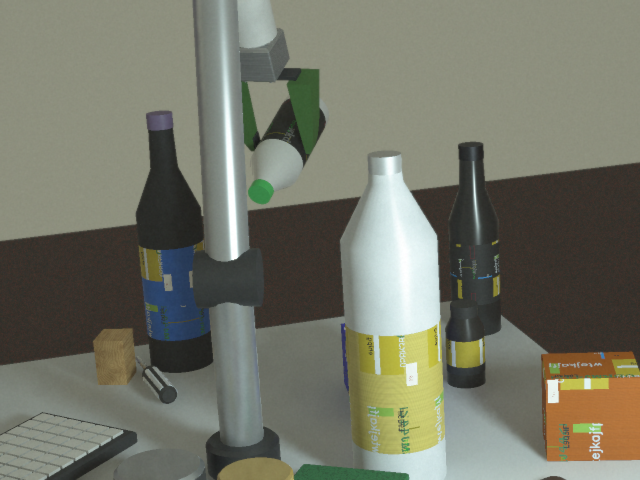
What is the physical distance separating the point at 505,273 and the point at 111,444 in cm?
355.3

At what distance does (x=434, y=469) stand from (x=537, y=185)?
485.9cm

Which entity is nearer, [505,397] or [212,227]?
[212,227]

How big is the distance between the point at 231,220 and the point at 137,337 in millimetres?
3211

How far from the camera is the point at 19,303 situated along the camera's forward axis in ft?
15.817

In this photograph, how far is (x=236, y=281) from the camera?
4.054 feet

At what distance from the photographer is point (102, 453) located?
53.09 inches

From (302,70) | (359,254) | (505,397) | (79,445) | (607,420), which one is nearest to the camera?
(359,254)

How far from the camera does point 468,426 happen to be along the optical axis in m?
1.385

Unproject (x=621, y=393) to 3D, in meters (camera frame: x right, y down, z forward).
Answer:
(0.282, 0.144, 1.268)

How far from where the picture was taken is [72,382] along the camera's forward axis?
1.574m

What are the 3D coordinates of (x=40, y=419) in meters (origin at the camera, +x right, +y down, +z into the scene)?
(-0.295, 0.189, 1.429)

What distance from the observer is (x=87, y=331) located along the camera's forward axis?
4.481 meters

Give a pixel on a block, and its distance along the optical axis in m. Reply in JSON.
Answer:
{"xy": [115, 356], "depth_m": 1.548}

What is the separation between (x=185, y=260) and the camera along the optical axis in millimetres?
1550

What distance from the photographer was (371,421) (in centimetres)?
123.7

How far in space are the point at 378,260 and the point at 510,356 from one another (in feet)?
1.414

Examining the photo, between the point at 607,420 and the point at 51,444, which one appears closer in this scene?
the point at 607,420
